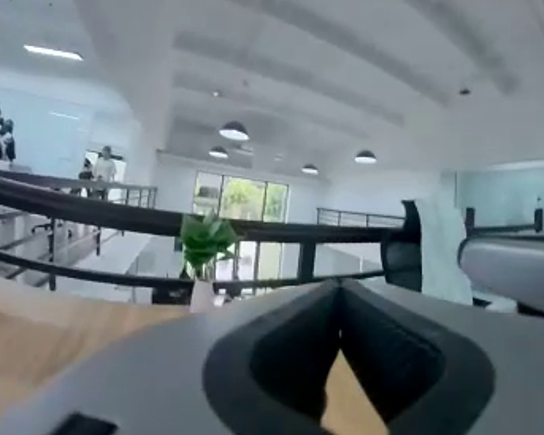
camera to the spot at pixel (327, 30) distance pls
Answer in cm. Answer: 274.0
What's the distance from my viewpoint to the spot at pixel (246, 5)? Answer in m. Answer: 2.534
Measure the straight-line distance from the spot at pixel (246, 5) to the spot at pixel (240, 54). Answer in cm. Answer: 122.0
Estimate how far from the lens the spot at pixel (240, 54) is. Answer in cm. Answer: 373.8
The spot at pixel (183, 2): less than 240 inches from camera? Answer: yes
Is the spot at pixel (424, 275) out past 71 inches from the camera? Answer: no
